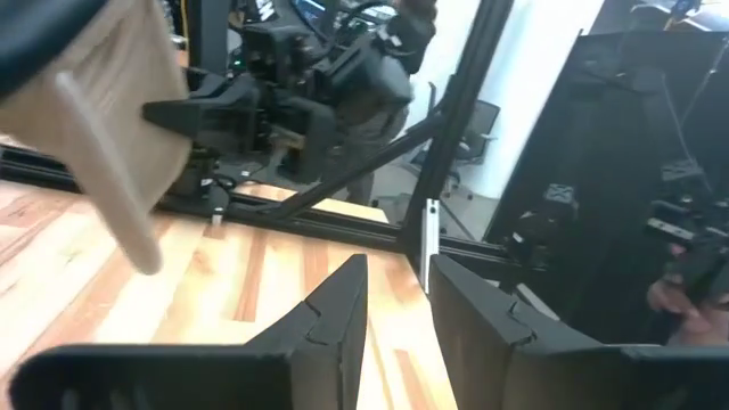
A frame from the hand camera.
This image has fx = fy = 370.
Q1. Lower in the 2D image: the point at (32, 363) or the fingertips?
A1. the point at (32, 363)

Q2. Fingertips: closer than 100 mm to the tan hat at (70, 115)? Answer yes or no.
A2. no

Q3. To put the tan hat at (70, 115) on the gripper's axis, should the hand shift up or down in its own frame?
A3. up

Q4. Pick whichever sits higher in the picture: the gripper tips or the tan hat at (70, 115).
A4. the tan hat at (70, 115)

